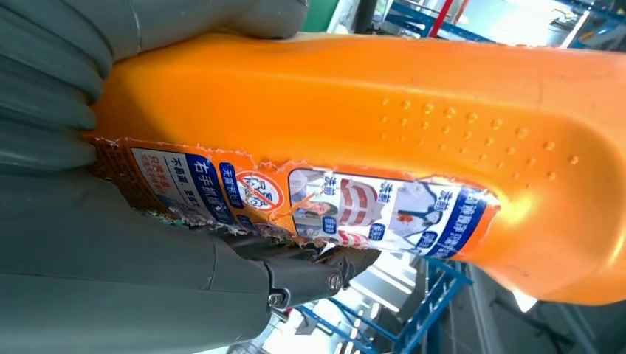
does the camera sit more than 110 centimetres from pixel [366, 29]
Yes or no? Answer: no
